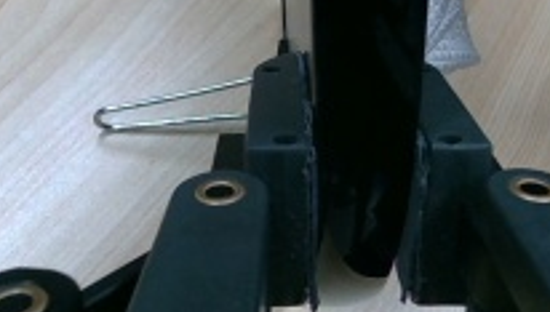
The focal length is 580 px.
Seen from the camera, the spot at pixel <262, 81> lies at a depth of 10.4 centimetres.
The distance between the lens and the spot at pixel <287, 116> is 9.2 centimetres.
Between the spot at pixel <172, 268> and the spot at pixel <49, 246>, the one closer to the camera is the spot at pixel <172, 268>.
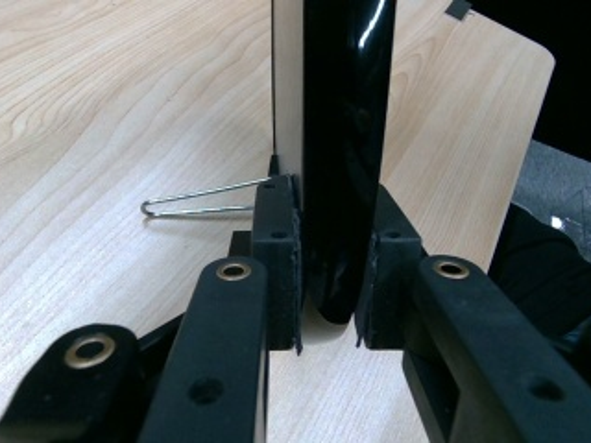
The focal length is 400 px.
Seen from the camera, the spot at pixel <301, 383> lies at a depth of 18.6 centimetres.
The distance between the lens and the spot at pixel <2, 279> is 18.1 centimetres.
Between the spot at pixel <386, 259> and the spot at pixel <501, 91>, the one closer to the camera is the spot at pixel <386, 259>.
